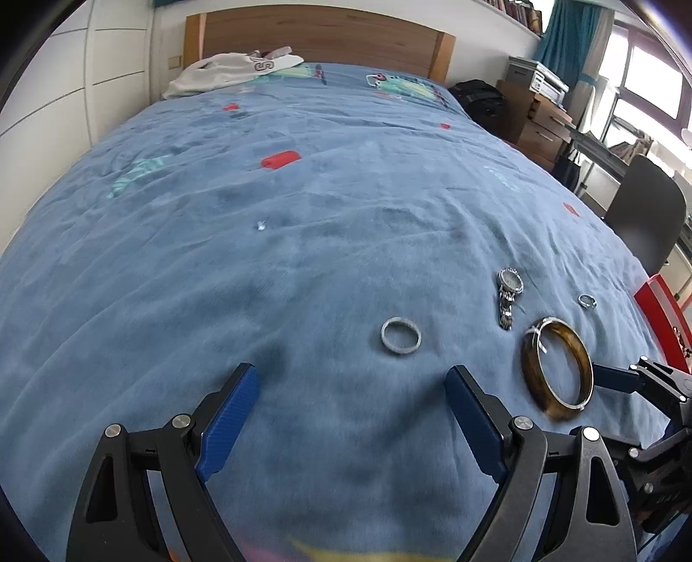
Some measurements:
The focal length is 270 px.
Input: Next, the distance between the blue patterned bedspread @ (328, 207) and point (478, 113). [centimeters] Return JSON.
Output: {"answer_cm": 155.8}
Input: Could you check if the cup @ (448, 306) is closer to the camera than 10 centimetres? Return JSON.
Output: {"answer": null}
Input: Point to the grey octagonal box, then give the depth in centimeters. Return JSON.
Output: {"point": null, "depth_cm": null}
